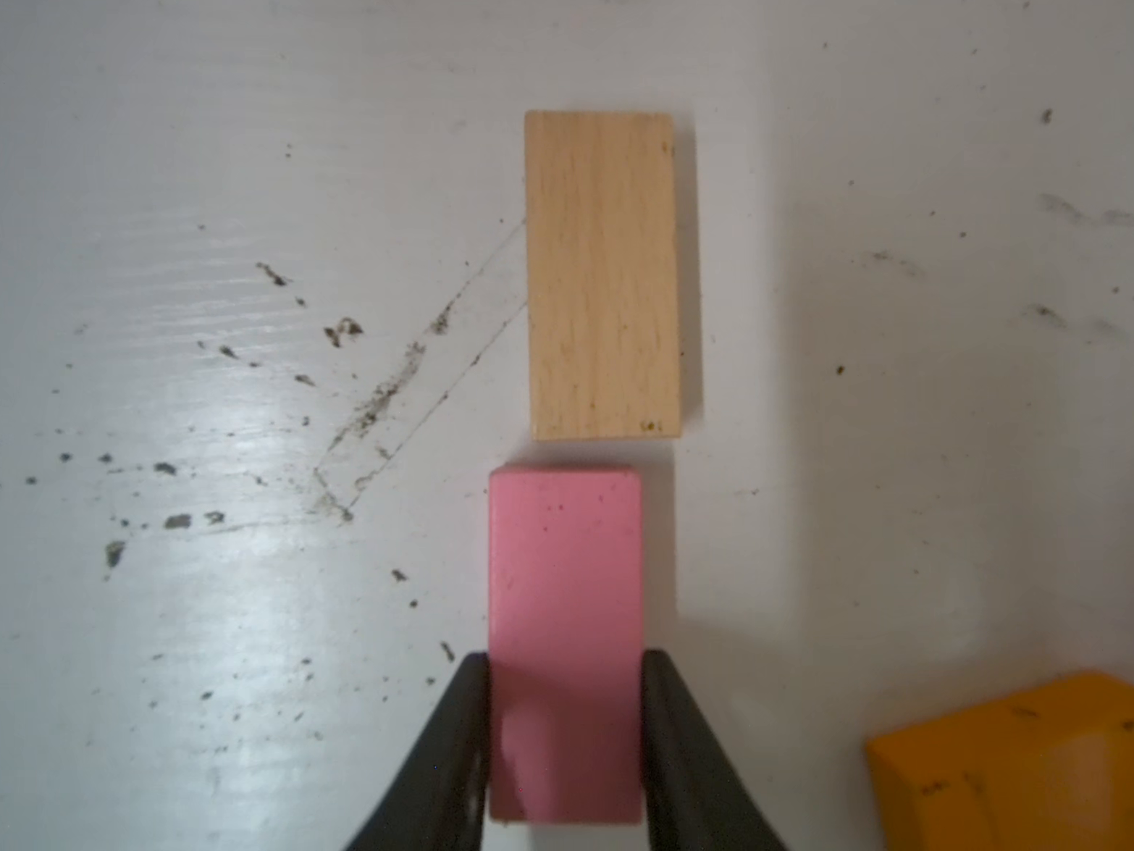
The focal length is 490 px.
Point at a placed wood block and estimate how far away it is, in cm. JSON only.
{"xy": [604, 275], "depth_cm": 9.3}
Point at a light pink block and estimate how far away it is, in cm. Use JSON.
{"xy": [563, 582], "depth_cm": 8.8}
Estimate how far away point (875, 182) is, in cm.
11.5
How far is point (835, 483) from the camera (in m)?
0.112
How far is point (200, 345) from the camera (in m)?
0.102
